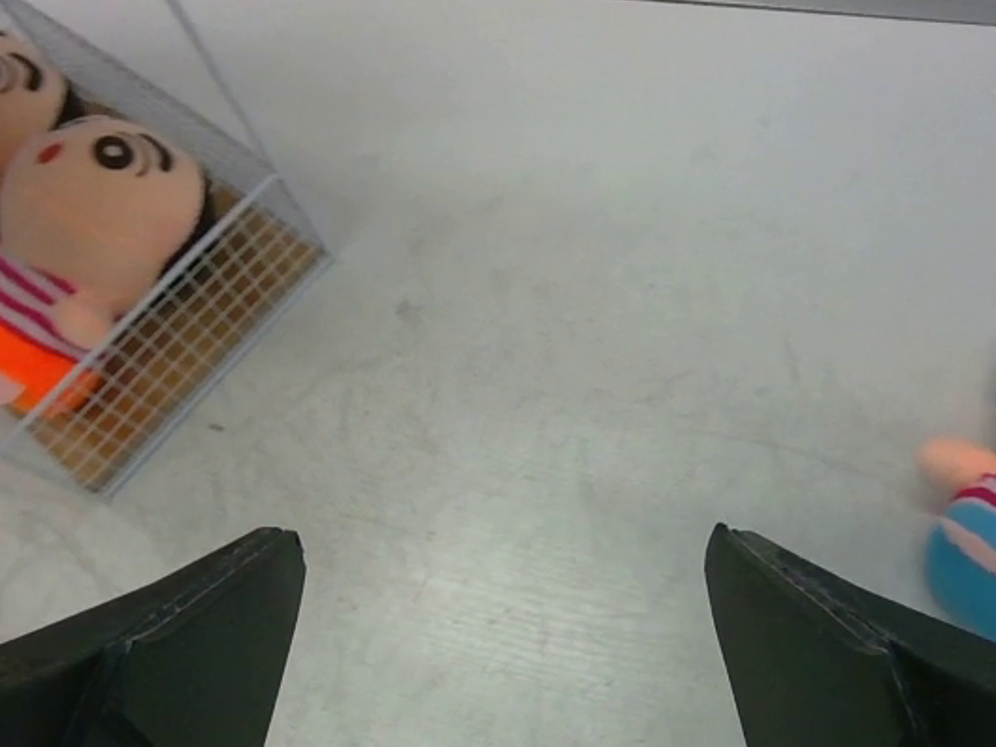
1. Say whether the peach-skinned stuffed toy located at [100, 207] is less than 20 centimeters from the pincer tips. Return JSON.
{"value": false}
